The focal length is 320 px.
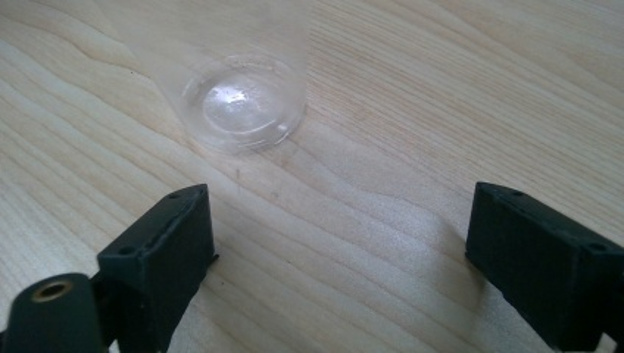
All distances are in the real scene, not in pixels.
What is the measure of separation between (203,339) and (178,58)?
0.363 feet

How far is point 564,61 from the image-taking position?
143 mm

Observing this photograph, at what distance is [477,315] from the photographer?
9.2 cm

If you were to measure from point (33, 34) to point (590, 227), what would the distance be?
0.800ft

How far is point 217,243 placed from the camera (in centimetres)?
10.1

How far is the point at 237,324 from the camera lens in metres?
0.090

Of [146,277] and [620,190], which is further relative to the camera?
[620,190]

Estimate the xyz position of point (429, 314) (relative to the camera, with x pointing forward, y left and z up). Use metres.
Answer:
(0.092, -0.034, -0.040)

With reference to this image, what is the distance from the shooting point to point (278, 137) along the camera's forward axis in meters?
0.120

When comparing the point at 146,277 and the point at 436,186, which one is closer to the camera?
the point at 146,277

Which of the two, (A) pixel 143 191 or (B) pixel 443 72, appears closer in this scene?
(A) pixel 143 191

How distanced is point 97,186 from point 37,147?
3.2cm

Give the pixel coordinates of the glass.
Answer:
(243, 100)

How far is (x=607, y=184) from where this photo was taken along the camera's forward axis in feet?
0.371

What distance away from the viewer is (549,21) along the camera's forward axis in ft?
0.515

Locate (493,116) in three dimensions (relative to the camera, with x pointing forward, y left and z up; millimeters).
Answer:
(127, -73, 24)

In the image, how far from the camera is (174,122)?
12.5 centimetres

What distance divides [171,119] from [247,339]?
8.6cm
